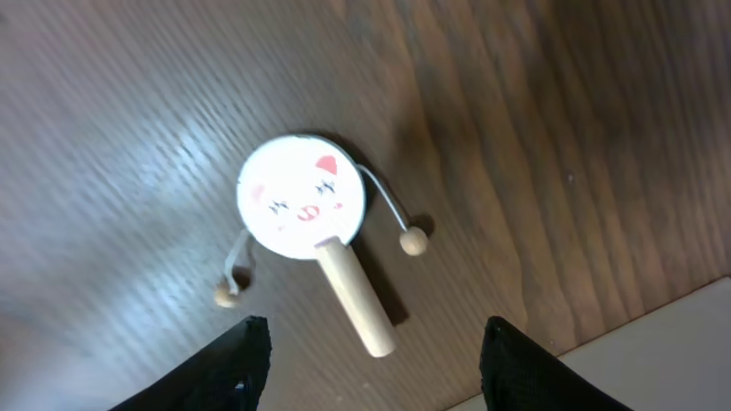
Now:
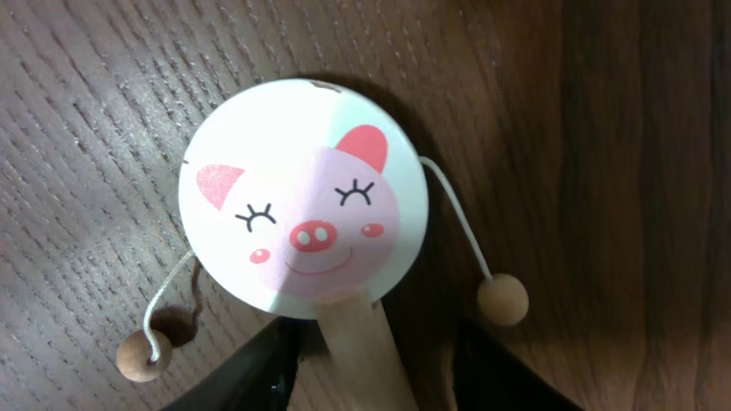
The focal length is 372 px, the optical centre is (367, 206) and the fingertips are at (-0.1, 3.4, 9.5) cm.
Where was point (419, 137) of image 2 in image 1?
[357, 154]
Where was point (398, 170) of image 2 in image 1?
[345, 174]
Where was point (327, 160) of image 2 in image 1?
[310, 174]
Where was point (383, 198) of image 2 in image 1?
[340, 188]
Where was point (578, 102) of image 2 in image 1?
[437, 125]
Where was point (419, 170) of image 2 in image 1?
[357, 172]
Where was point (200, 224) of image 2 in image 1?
[251, 212]
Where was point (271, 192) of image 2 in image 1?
[285, 193]
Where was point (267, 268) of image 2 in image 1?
[288, 233]
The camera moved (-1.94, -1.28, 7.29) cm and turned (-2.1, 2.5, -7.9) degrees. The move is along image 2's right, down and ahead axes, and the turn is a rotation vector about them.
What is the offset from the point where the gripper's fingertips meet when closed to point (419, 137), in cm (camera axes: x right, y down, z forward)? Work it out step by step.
Same point in image 1: (357, 154)
Lens distortion: small
With the camera's turn undone = (357, 154) rotated by (2.1, -2.5, 7.9) degrees = (349, 138)
Parallax in x = 349 - 419 = -70 px
Pixels from centre = 349 - 367 = -18 px
Depth = (focal length * move right - pixels from centre * move ahead) / parallax = (372 * (-1.94) - (-18) * 7.29) / (-70) = (-721.68 - (-131.22)) / (-70) = -590.46 / (-70) = 8.4 cm
Right of the camera = (x - centre x) * depth / focal length = (419 - 367) * 8.4 / 372 = 1.2 cm
Down from the camera = (y - centre y) * depth / focal length = (137 - 206) * 8.4 / 372 = -1.6 cm
Offset = (right, down, depth) - fingertips = (1.2, -1.6, 8.4) - (-0.1, 3.4, 9.5) = (1.3, -5.0, -1.1) cm
If I closed now, would that point be between the fingertips? no
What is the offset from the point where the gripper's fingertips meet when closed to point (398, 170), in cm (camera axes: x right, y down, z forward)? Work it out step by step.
Same point in image 1: (345, 174)
Lens distortion: small
With the camera's turn undone = (345, 174) rotated by (2.1, -2.5, 7.9) degrees = (334, 156)
Parallax in x = 334 - 398 = -64 px
Pixels from centre = 334 - 367 = -33 px
Depth = (focal length * move right - pixels from centre * move ahead) / parallax = (372 * (-1.94) - (-33) * 7.29) / (-64) = (-721.68 - (-240.57)) / (-64) = -481.11 / (-64) = 7.5 cm
Right of the camera = (x - centre x) * depth / focal length = (398 - 367) * 7.5 / 372 = 0.6 cm
Down from the camera = (y - centre y) * depth / focal length = (170 - 206) * 7.5 / 372 = -0.7 cm
Offset = (right, down, depth) - fingertips = (0.6, -0.7, 7.5) - (-0.1, 3.4, 9.5) = (0.7, -4.1, -2.0) cm
If I closed now, would that point be between the fingertips? no
